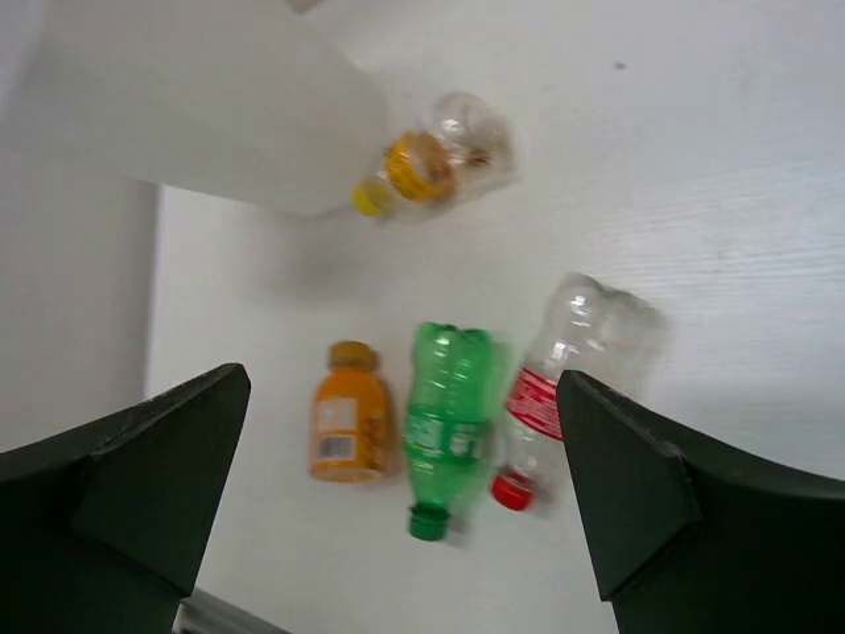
(1) Which direction, as seen by the camera, would carry the red-labelled bottle at (535, 402) away from the orange bottle at (349, 423) rather than toward it: left or right?
Solution: right
(2) If an object at the centre and the bin at (211, 106) were listed from left to right, would the bin at (211, 106) be listed after or before the centre object?
Solution: before
(3) Suppose someone exchanges the positions of the red-labelled bottle at (535, 402) and the orange bottle at (349, 423); where would the orange bottle at (349, 423) sit relative to the red-labelled bottle at (535, 402) in the photo, left or right?
Solution: right
(4) If the robot collected items in top-down order as shown in the photo, which of the green bottle at (448, 402) or the yellow-orange labelled bottle at (425, 163) would be collected earlier?
Solution: the yellow-orange labelled bottle
(5) To retreat from the bin at (211, 106), should a gripper at the image's centre head right or left in the picture?
Solution: right
